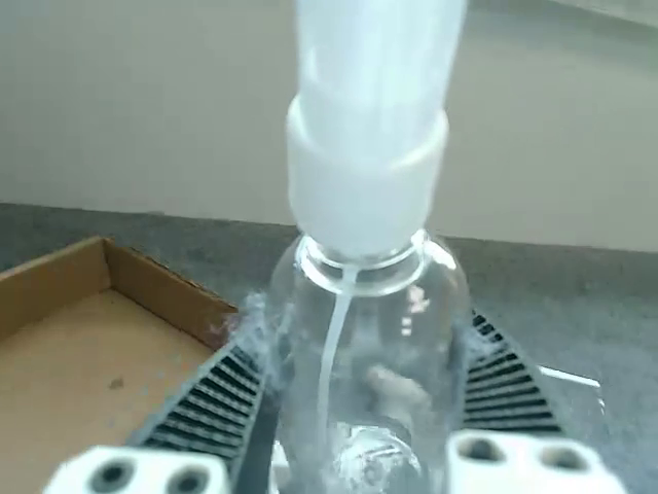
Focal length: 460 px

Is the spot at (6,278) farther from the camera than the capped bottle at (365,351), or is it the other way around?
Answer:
the spot at (6,278)
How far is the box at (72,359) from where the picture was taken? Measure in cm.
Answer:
approximately 28.5 centimeters
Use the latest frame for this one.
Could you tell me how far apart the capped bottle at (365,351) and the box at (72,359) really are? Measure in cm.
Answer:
approximately 24.9 centimeters
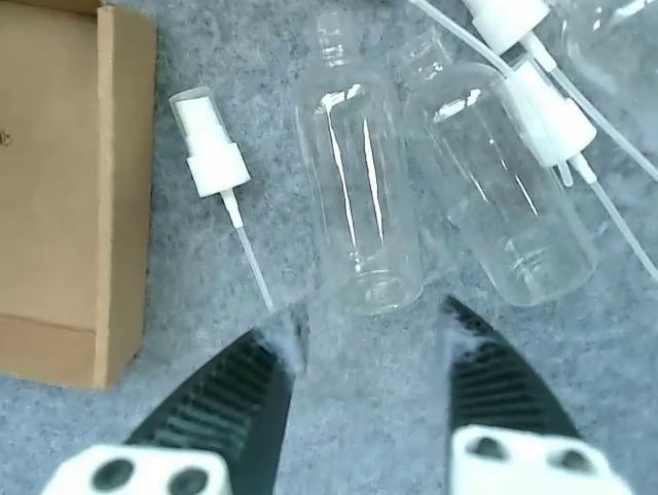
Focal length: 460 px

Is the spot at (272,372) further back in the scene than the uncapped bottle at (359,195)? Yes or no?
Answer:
no
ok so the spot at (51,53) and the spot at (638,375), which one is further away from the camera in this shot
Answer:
the spot at (638,375)
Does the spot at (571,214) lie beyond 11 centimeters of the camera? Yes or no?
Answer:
yes
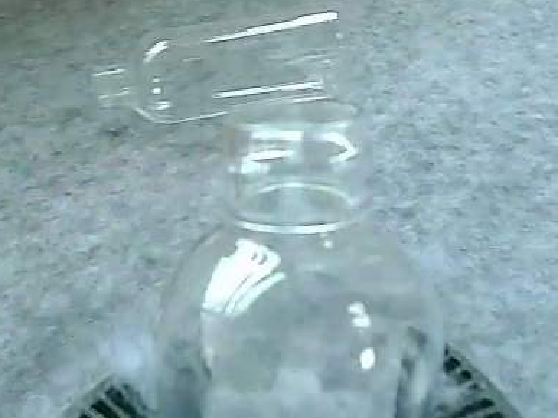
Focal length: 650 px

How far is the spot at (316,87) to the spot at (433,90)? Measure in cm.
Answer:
approximately 5.7 centimeters
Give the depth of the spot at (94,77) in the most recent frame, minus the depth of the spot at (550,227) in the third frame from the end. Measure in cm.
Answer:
-19.4 centimeters
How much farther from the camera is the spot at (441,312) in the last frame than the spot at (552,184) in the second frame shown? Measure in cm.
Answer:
3.9 centimeters
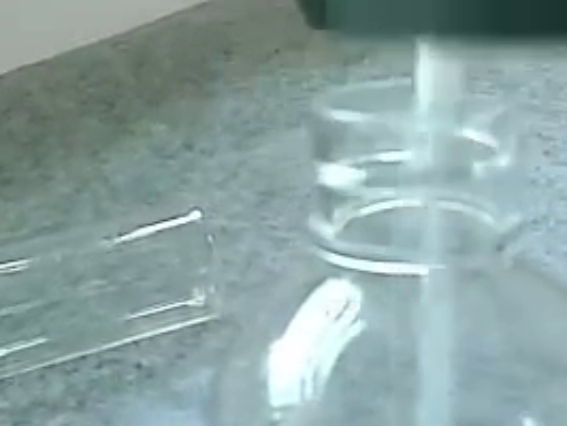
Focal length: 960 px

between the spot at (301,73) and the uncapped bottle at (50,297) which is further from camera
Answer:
the spot at (301,73)
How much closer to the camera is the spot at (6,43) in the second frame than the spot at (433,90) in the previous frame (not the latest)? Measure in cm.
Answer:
13.8 centimeters
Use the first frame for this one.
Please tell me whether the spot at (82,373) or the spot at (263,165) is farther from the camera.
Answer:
the spot at (263,165)
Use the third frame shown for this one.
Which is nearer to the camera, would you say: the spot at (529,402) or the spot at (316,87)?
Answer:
the spot at (529,402)
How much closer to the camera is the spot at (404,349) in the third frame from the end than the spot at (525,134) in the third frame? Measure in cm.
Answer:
7.9 centimeters
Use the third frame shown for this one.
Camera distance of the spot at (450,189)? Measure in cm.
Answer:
approximately 28.4 centimeters
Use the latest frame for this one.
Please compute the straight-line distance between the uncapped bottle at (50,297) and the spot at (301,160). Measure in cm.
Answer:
approximately 13.7 centimeters
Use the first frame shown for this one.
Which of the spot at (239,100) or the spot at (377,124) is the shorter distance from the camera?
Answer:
the spot at (377,124)
